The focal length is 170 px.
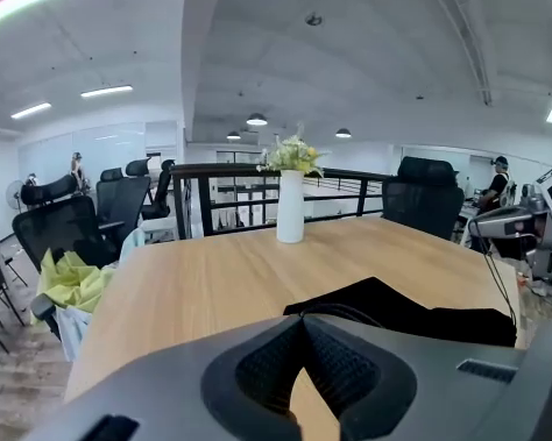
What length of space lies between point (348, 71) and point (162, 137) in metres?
4.782

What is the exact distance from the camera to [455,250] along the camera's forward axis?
0.486m

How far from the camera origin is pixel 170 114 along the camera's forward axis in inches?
151.33

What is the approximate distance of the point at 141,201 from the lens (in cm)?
125.7

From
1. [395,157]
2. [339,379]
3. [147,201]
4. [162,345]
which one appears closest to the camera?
[339,379]

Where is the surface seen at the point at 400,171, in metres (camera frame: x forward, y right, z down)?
(0.905, 0.751, -0.313)

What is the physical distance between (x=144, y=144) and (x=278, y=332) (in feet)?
17.539

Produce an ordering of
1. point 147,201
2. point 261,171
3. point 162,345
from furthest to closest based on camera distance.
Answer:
point 147,201 > point 261,171 > point 162,345

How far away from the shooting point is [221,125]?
5551 mm

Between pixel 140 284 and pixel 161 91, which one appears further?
pixel 161 91

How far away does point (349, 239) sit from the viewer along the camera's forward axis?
613 mm

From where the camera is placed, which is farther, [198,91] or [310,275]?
[198,91]

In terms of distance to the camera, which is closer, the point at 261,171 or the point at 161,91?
the point at 261,171

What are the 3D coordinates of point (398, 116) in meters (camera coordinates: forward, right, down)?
(3.959, 3.447, -3.085)

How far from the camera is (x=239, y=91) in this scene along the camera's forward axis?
4.142 meters

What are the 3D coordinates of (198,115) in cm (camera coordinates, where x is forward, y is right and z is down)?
(493.7, -246.6, -326.5)

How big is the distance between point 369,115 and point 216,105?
4621 mm

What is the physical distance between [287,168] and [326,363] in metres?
0.497

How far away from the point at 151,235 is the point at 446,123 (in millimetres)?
6593

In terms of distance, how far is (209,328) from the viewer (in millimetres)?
248

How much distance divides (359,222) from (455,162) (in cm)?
581.8

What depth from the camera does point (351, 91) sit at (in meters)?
3.845

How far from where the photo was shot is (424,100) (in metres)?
3.150
